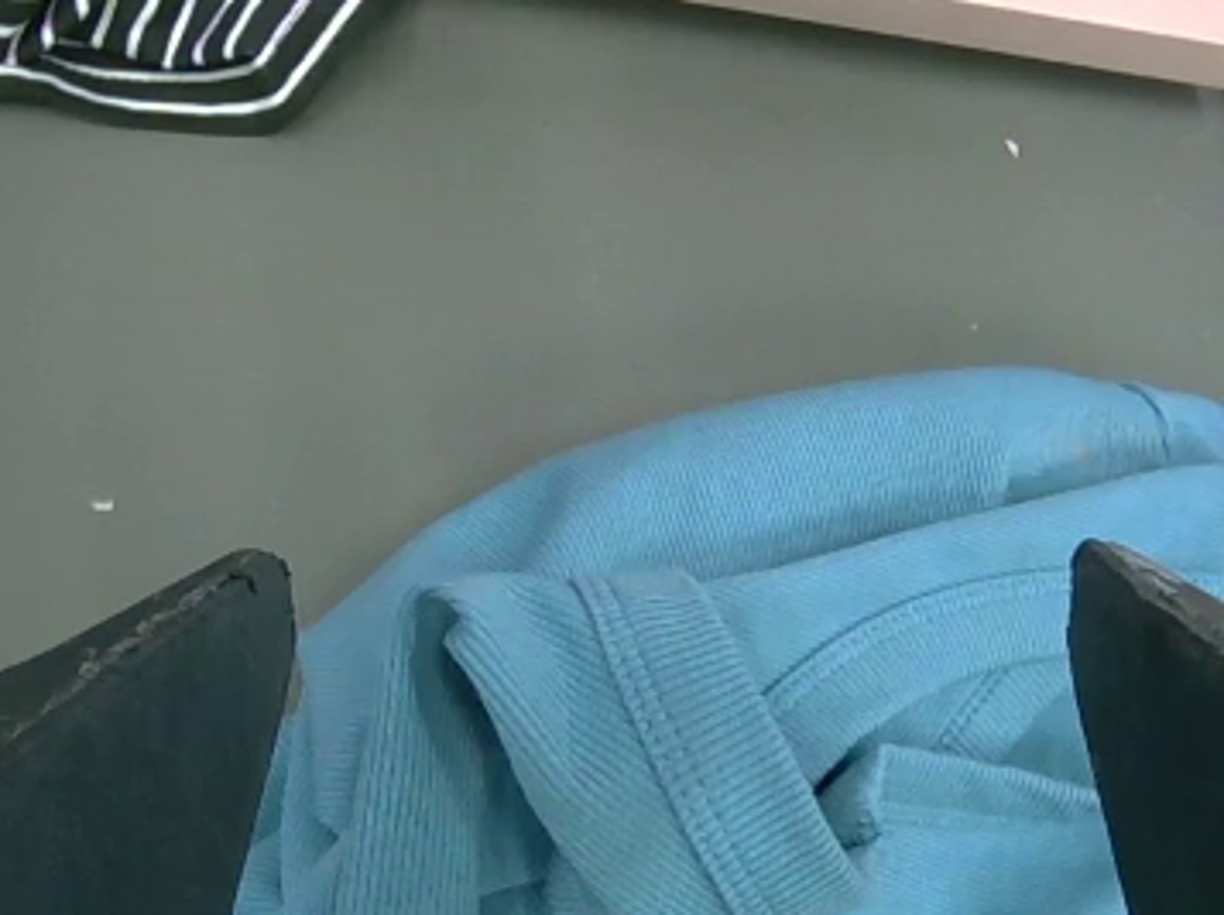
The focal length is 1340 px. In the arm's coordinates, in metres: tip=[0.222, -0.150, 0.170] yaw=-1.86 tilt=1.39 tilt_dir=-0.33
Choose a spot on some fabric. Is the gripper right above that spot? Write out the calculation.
Fabric: pixel (684, 865)
Going straight down, the gripper lands at: (584, 719)
Error right in the picture ≈ 0.016 m
Error up in the picture ≈ -0.019 m
Picture right, in the arm's axes = (cos(yaw), sin(yaw)) = (cos(-1.86), sin(-1.86)) = (-0.285, -0.958)
Picture up, in the arm's axes = (-sin(yaw), cos(yaw)) = (0.958, -0.285)
Move = error right × picture right + error up × picture up = 0.016 × (-0.285, -0.958) + (-0.019) × (0.958, -0.285) = (-0.023, -0.010) m
New position = tip + move = (0.222, -0.150) + (-0.023, -0.010) = (0.199, -0.160) m
Distance to move = √((-0.023)² + (-0.010)²) = 0.025 m
Lined up (within 0.02 m)? 0.025 ≥ 0.02, so no
